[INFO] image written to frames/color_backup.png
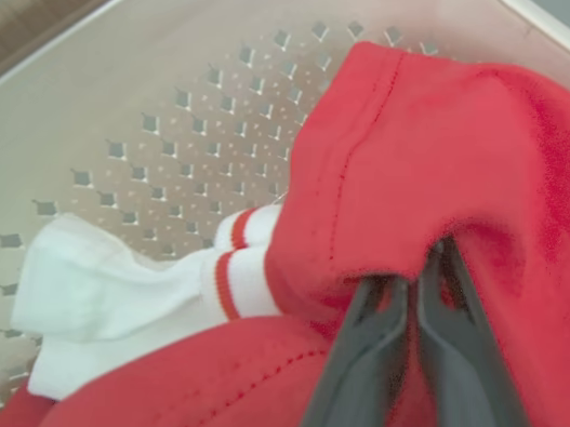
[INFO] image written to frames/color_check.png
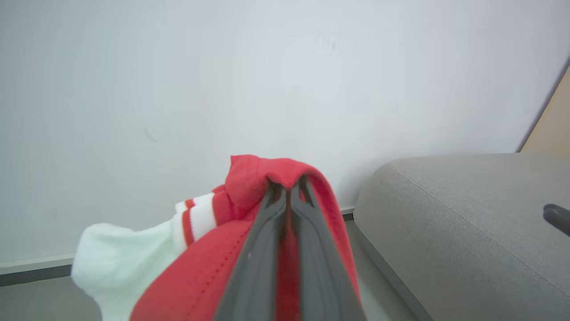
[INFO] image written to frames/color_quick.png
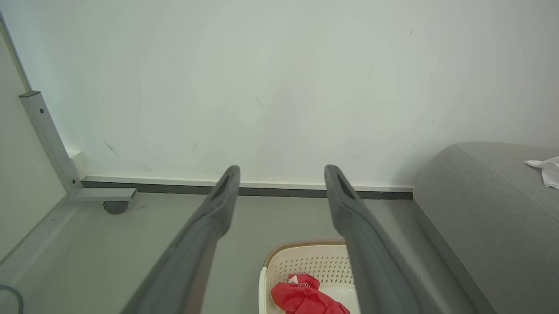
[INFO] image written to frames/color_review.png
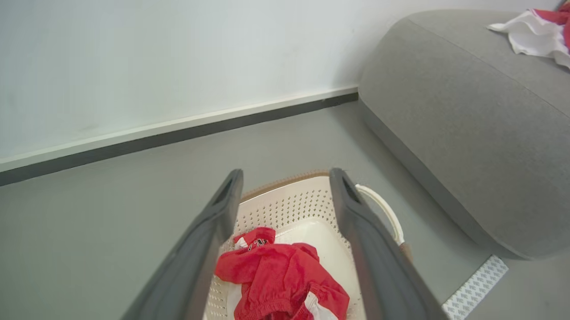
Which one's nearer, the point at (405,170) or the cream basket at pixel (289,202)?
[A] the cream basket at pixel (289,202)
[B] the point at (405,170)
A

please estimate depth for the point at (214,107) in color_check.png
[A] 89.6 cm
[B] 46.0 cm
B

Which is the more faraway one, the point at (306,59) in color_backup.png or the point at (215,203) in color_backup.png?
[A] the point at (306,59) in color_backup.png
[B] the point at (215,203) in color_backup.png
B

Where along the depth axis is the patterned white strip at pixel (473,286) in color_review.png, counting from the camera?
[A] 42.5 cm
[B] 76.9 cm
A

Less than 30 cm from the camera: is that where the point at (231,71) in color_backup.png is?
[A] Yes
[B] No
A

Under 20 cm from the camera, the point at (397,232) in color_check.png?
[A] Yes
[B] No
B

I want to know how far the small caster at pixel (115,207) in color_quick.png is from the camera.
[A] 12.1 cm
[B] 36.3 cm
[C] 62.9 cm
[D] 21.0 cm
C

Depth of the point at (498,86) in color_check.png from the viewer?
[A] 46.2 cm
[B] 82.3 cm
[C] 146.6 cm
B

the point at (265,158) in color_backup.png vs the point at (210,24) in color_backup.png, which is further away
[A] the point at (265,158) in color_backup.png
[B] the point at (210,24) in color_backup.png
A

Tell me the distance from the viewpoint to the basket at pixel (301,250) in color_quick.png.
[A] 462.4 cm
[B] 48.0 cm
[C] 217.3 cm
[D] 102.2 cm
B

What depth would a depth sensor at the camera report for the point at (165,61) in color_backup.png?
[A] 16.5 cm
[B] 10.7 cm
A

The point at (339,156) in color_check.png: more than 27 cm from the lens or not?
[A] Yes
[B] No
A

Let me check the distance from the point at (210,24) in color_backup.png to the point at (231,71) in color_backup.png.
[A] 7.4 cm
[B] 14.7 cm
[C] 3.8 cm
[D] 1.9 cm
D

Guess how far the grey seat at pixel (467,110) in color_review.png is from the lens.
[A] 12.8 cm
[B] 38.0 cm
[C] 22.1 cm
B

